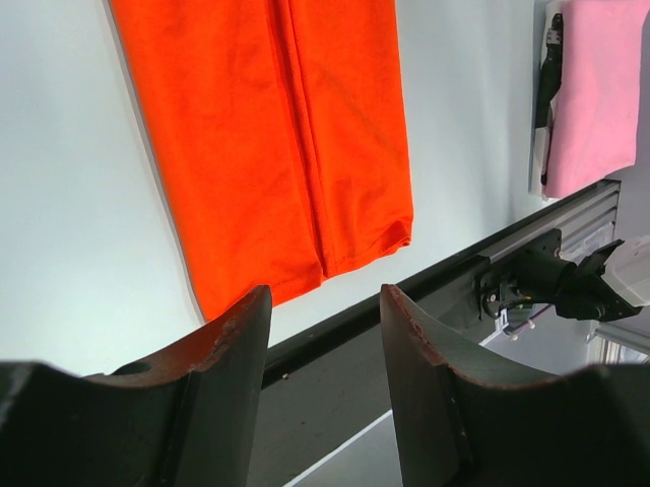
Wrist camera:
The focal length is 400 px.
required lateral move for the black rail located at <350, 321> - Right
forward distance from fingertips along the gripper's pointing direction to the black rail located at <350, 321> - 0.119 metres
